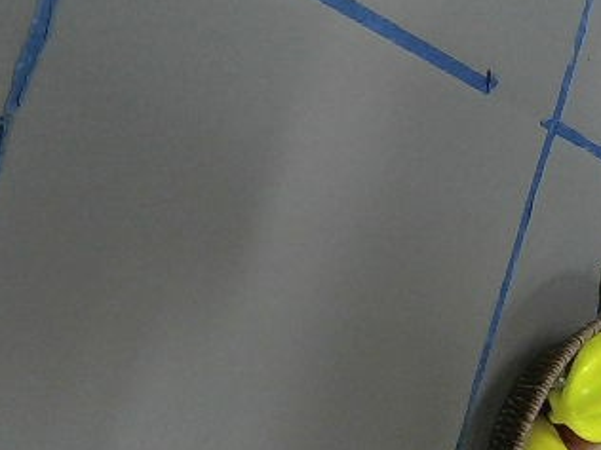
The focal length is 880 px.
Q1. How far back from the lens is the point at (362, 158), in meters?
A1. 0.493 meters.

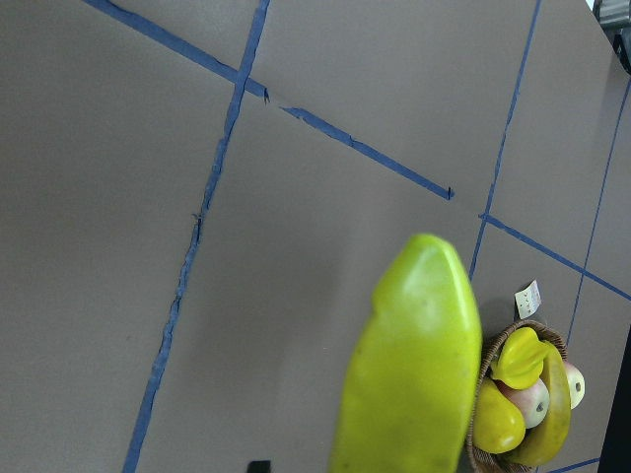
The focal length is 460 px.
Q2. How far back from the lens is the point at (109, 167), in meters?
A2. 0.298 meters.

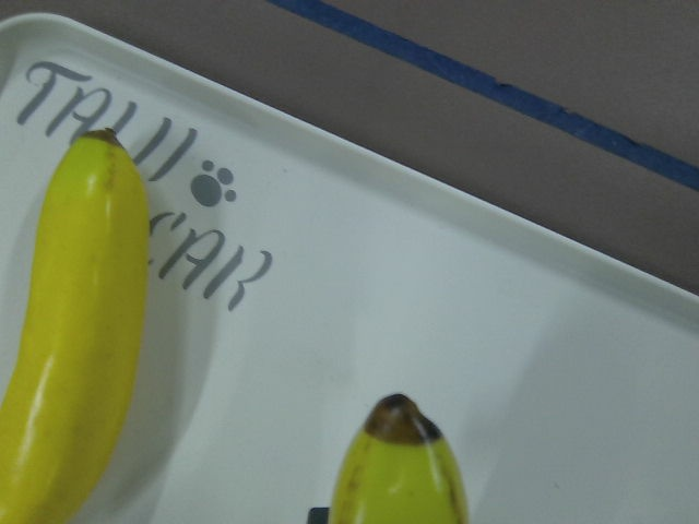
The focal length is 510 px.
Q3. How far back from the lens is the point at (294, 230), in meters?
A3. 0.218 meters.

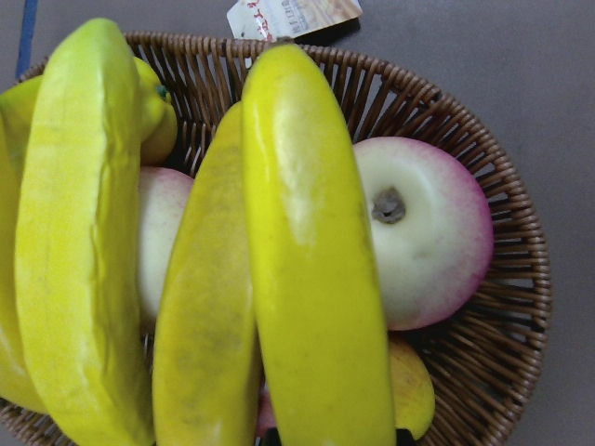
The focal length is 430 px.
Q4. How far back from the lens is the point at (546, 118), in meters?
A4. 0.225 meters.

